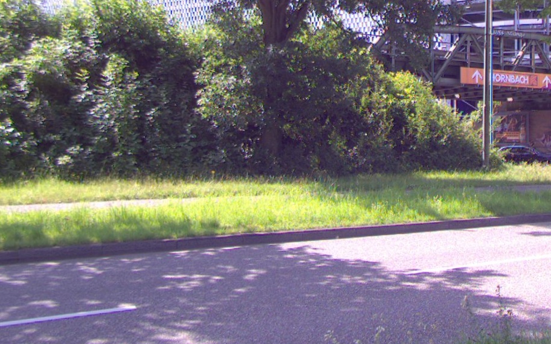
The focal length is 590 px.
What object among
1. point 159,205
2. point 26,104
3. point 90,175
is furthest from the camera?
point 26,104

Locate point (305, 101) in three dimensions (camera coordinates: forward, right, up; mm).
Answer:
(20968, 1089, 2381)

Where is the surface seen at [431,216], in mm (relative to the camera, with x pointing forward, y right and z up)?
(10915, 2929, -813)

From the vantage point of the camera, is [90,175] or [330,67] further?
[330,67]

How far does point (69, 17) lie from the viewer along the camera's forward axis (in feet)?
82.4

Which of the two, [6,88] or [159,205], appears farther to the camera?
[6,88]

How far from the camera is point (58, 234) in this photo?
28.9 ft

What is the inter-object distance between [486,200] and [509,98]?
142 ft

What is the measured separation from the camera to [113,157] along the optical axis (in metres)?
20.8

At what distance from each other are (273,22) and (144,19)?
260 inches

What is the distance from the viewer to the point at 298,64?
74.7ft

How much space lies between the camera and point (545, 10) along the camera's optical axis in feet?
63.0

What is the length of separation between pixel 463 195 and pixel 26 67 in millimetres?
16393

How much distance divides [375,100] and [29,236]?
19.9 m

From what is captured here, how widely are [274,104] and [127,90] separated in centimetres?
517

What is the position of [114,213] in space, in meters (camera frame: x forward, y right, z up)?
(10.39, -2.58, -0.63)

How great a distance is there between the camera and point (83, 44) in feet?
77.6

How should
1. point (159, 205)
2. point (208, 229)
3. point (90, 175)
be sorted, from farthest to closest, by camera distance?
point (90, 175), point (159, 205), point (208, 229)

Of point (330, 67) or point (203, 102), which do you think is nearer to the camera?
point (330, 67)

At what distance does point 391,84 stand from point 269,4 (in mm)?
8453

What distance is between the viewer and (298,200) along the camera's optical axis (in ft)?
40.2

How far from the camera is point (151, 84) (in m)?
24.0

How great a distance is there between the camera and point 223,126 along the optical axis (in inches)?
941
